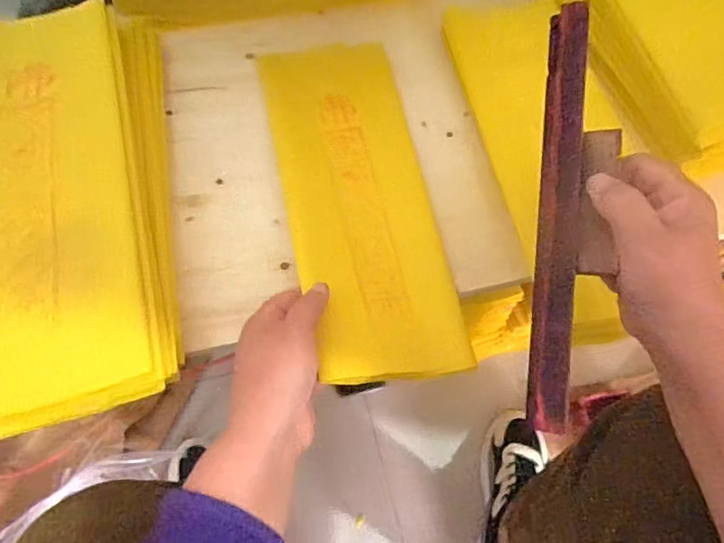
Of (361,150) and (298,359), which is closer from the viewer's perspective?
(298,359)

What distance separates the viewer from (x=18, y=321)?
337 millimetres

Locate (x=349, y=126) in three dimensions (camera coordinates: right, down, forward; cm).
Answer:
(-1.2, -14.2, 50.1)

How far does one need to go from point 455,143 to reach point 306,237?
188mm

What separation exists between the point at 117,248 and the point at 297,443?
0.615 ft

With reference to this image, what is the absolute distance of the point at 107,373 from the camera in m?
0.328

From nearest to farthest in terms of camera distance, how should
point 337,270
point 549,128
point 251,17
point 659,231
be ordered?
1. point 659,231
2. point 549,128
3. point 337,270
4. point 251,17

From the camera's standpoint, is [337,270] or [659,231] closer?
[659,231]

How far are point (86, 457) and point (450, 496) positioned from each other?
0.517 meters

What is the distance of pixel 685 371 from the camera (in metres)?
0.286

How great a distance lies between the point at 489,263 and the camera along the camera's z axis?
44.6 cm

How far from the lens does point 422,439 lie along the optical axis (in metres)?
0.775

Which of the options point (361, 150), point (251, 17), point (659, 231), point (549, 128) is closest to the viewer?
point (659, 231)

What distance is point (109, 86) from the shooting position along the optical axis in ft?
1.422

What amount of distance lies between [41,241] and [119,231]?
2.13 inches

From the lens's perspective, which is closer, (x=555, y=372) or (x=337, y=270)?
(x=555, y=372)

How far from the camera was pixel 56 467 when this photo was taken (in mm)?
727

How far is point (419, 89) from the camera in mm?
551

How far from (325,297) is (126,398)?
0.143 metres

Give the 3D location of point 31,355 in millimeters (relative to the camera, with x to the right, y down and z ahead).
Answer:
(-209, 53, 329)

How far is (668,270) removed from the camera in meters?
0.275

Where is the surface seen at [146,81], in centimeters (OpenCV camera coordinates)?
(-20.8, -18.4, 49.7)

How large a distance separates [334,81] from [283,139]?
0.329ft
